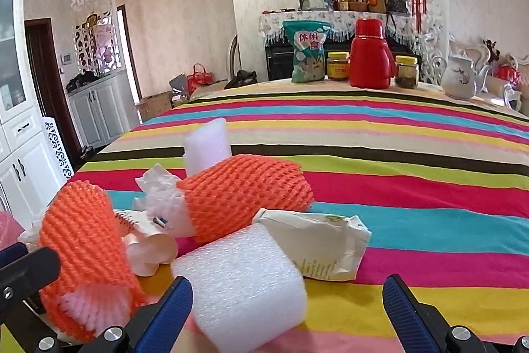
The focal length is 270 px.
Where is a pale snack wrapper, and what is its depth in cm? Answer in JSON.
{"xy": [321, 239], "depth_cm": 18.7}
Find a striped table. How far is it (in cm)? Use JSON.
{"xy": [458, 200], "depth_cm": 26.5}
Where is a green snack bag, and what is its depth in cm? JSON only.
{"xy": [309, 51], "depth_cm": 78.1}
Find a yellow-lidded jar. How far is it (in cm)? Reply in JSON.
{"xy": [337, 65], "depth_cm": 80.5}
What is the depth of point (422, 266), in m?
0.20
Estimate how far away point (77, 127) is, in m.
2.48
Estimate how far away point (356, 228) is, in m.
0.18
